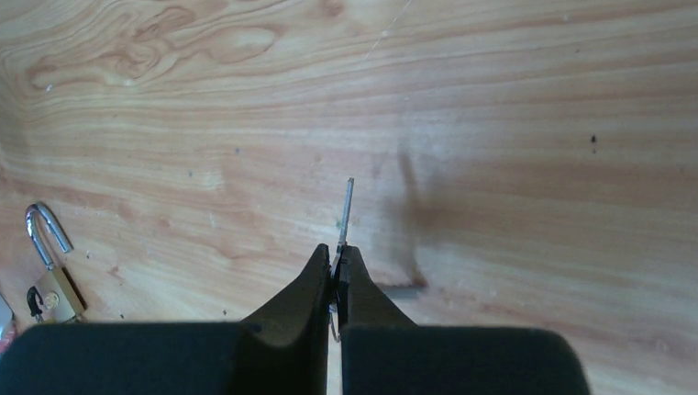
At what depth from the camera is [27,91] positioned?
315 mm

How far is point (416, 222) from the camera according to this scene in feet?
0.511

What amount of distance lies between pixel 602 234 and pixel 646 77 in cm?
4.7

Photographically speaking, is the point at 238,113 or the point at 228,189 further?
the point at 228,189

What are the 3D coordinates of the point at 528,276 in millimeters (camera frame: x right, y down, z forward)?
(63, 28, 137)

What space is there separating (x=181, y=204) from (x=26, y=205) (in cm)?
26.7

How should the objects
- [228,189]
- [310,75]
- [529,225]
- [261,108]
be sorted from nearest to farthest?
[529,225] → [310,75] → [261,108] → [228,189]

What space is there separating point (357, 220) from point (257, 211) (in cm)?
6.2

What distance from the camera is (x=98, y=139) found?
27.6 cm

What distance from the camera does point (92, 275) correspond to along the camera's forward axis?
358mm

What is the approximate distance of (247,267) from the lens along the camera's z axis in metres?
0.226

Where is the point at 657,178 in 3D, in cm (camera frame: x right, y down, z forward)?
(8.7, -0.5, 10.8)

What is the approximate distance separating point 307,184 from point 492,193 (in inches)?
3.24

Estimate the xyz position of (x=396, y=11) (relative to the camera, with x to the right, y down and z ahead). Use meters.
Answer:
(0.016, -0.064, 0.135)

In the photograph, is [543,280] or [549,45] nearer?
[549,45]

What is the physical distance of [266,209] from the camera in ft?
0.663

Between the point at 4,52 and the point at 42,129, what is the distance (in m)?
0.063

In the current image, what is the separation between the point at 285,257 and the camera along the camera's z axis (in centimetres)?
20.5

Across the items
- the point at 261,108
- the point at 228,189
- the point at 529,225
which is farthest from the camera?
the point at 228,189

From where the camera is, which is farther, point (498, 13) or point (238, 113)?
point (238, 113)

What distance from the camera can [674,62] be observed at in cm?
10.0

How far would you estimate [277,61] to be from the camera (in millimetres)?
170

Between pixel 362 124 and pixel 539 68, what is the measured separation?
0.215 ft
